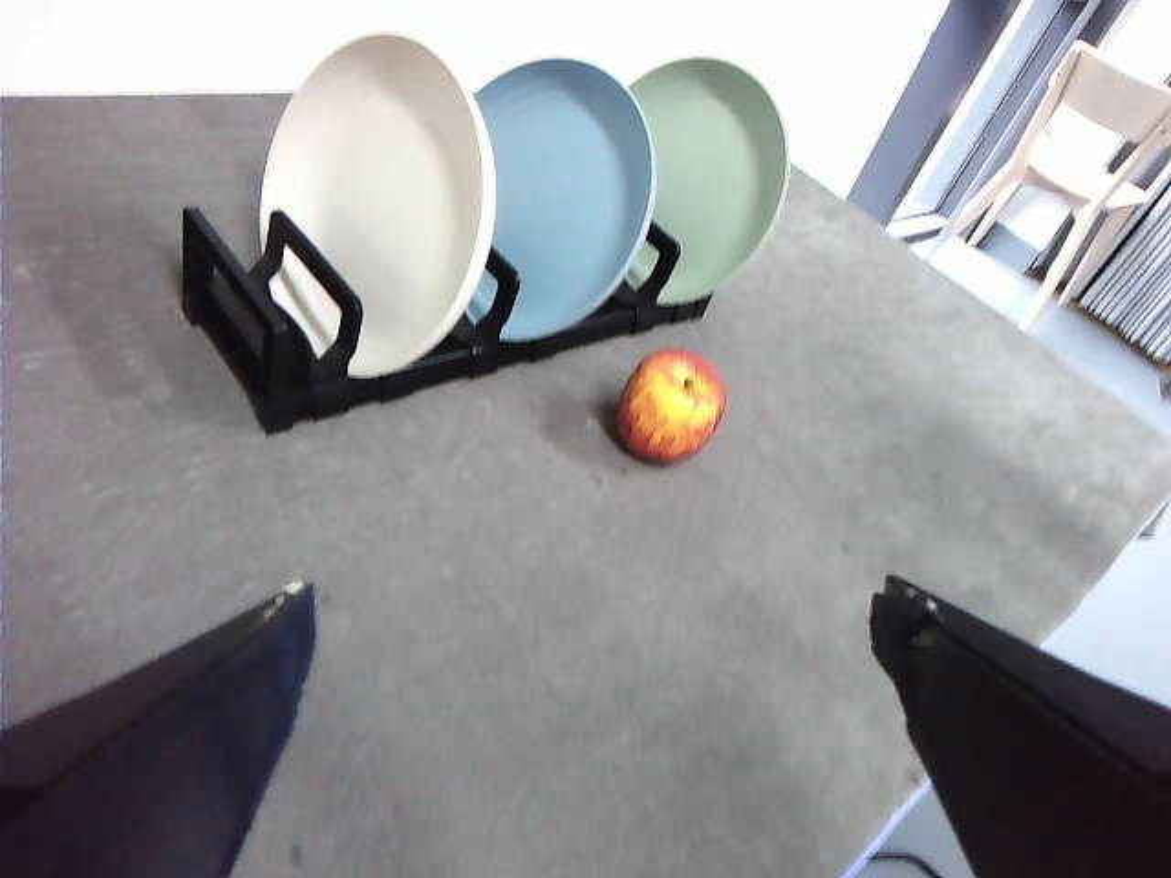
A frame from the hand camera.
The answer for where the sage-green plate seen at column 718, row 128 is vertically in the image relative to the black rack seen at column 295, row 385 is up.
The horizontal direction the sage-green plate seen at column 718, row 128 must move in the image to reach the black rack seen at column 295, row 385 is left.
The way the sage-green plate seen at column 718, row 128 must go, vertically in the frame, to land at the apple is down.
